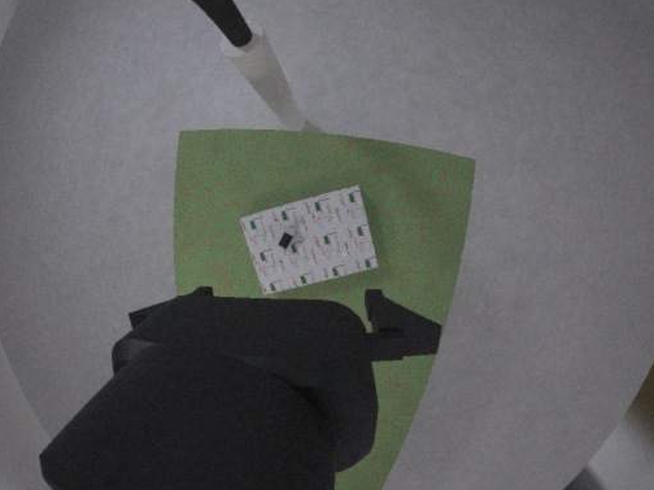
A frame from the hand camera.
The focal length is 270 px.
How much more forward travel do the fingers need to be level with the book? 0.298 m.
L/R offset to the spot at pixel 448,197 from the tips? Right 0.237 m.
Lateral shift needed to align the end effector with the spot at pixel 208,153? Left 0.216 m.
Are my fingertips within 0.2 m of the plug? No.
What advance is still needed to bring the fingertips level with the spot at pixel 402,195? 0.335 m.
camera to the spot at pixel 448,197 distance pls 0.478 m.
